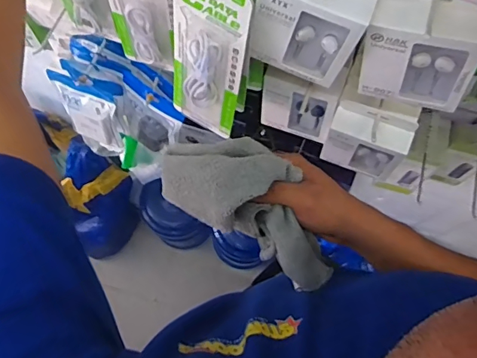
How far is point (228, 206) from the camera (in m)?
0.399
